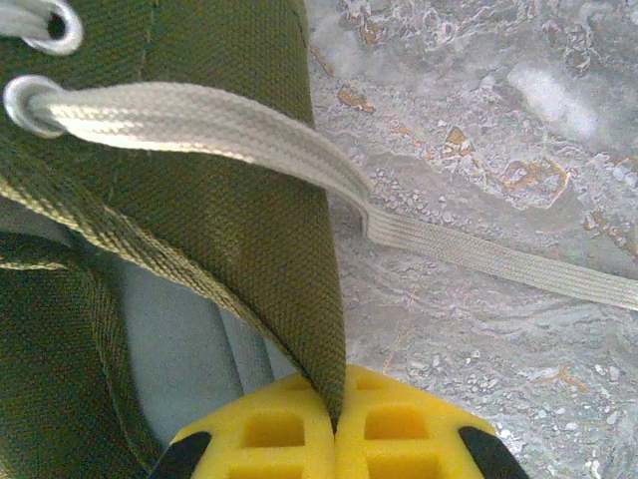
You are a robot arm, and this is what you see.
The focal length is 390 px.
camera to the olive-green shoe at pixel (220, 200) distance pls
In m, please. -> 0.077 meters
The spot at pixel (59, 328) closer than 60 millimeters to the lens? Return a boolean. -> False
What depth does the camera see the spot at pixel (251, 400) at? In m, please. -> 0.074 meters
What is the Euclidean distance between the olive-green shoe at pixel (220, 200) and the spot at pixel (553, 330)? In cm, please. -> 12.0 centimeters
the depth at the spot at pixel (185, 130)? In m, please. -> 0.070 meters
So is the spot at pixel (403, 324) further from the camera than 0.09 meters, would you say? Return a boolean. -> True
